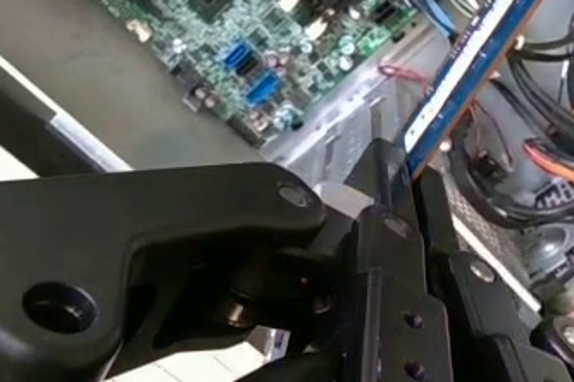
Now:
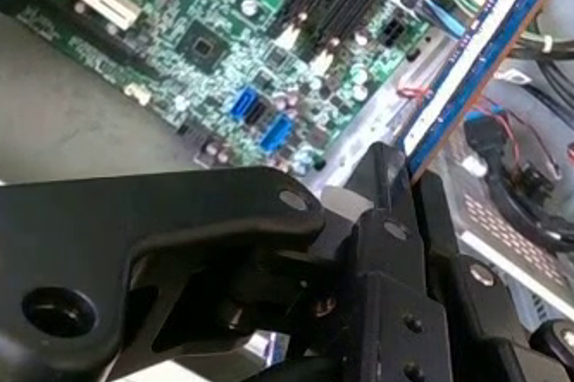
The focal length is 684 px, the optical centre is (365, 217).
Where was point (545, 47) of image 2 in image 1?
[517, 45]
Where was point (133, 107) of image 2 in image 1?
[132, 42]
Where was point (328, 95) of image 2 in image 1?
[316, 60]
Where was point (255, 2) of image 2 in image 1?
out of view
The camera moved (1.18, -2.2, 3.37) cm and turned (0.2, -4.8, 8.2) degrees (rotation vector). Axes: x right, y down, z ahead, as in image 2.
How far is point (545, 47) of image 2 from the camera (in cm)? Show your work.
In image 1: (517, 45)
Lens distortion: small
Without the rotation = (517, 45) rotated by (-0.2, 4.8, -8.2) degrees = (551, 19)
Shift in y = 19 - 47 = -28 px
Pixels from centre = 19 - 217 = -198 px
Depth = (focal length * move down - pixels from centre * move ahead) / shift = (684 * (-2.2) - (-198) * 3.37) / (-28) = (-1504.8 - (-667.26)) / (-28) = -837.54 / (-28) = 29.9 cm
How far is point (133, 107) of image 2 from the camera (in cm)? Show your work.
In image 1: (132, 42)
Lens distortion: small
Without the rotation = (132, 42) rotated by (-0.2, 4.8, -8.2) degrees = (173, 79)
Shift in x = 173 - 133 = 40 px
Pixels from centre = 173 - 365 = -192 px
Depth = (focal length * move right - pixels from centre * move ahead) / shift = (684 * 1.18 - (-192) * 3.37) / 40 = (807.12 - (-647.04)) / 40 = 1454.16 / 40 = 36.4 cm
